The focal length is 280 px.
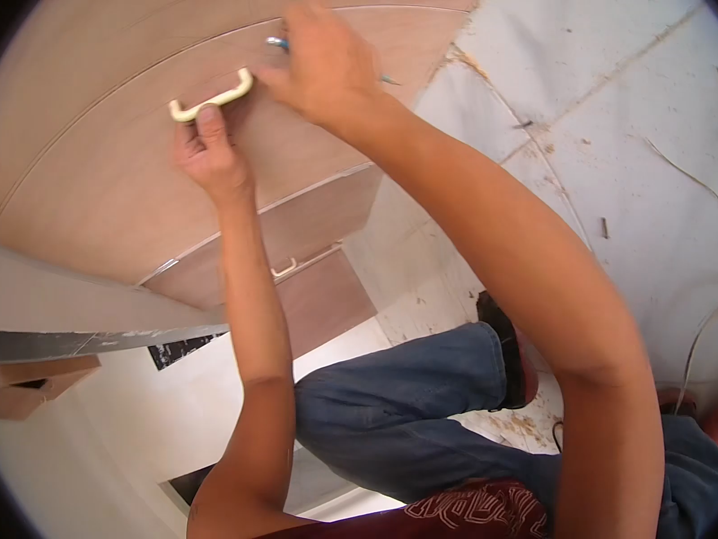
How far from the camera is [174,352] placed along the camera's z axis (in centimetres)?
141.5

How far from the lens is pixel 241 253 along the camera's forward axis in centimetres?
29.8

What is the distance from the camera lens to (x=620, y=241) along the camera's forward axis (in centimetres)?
22.2

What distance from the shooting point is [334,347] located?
1457mm

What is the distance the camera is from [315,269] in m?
1.406

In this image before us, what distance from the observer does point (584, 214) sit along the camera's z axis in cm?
26.0

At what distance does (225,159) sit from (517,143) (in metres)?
0.360

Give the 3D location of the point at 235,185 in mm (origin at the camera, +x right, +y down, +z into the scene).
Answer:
(-124, -84, 250)

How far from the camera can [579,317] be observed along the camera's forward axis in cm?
11.5

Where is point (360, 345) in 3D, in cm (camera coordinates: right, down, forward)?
(0.7, 42.3, 150.0)

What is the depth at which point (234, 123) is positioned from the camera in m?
0.257

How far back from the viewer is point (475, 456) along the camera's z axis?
32.6 cm

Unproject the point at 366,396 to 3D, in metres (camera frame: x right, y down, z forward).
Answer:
(0.009, 0.178, 0.359)
